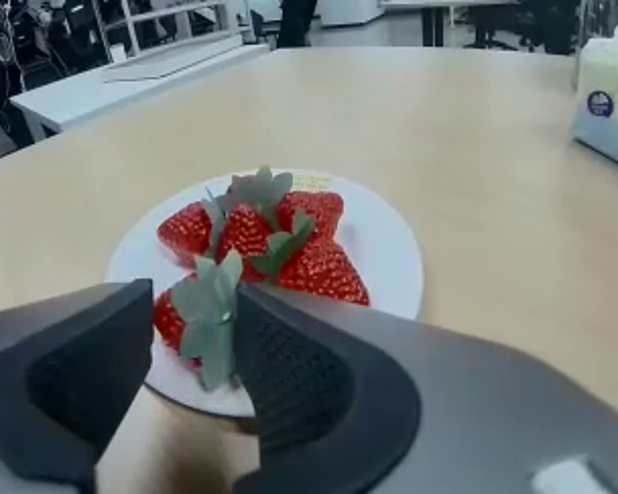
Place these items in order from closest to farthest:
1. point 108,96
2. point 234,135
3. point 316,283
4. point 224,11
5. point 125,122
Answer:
point 316,283, point 234,135, point 125,122, point 108,96, point 224,11

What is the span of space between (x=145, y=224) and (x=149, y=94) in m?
0.448

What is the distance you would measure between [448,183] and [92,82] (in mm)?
897

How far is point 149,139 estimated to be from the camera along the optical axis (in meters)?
0.289

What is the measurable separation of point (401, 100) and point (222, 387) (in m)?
0.311

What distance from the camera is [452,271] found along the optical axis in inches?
6.10

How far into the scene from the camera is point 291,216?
0.471 feet

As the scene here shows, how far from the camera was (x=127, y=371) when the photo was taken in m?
0.086

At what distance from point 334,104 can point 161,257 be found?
0.827ft

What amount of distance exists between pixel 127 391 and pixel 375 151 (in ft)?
0.719

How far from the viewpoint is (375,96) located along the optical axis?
0.326m

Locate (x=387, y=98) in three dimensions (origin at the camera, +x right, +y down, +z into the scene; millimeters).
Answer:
(93, -152, 320)

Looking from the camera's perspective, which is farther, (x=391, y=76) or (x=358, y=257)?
(x=391, y=76)

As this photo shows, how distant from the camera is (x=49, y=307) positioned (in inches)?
2.48

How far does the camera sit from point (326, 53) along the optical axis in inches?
20.98

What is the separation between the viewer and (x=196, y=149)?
0.262m

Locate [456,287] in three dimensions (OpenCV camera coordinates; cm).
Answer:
(6.6, 2.0, 14.8)

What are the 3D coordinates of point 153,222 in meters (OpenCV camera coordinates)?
(-0.089, -0.010, 0.167)

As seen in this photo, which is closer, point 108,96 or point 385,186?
point 385,186

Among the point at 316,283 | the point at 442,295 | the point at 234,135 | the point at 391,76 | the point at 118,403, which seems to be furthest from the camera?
the point at 391,76

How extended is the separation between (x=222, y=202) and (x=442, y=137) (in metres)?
0.194

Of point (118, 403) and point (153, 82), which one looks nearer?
point (118, 403)

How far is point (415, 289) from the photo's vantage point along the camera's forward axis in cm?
13.3
